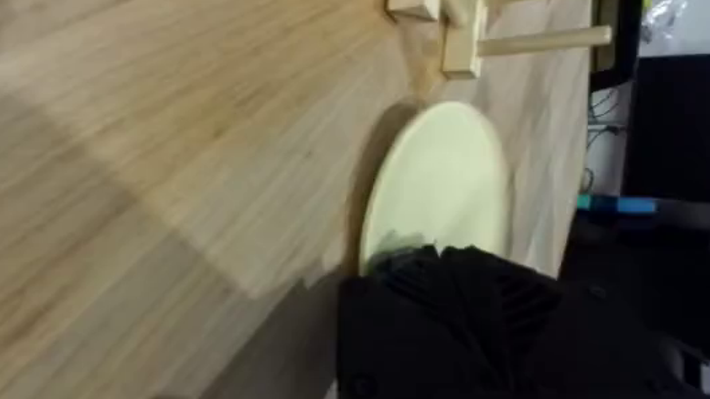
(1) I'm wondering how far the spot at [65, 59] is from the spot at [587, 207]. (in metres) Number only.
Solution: 2.557
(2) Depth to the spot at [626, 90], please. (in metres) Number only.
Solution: 2.169
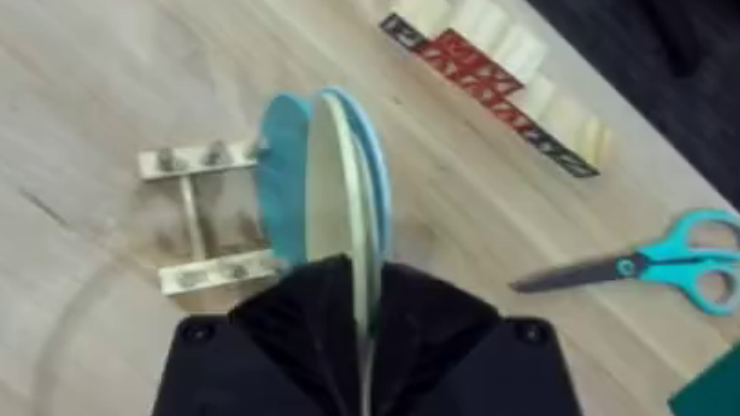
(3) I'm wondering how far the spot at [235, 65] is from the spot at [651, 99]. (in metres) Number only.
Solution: 1.410
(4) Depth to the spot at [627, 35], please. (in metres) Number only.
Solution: 1.596
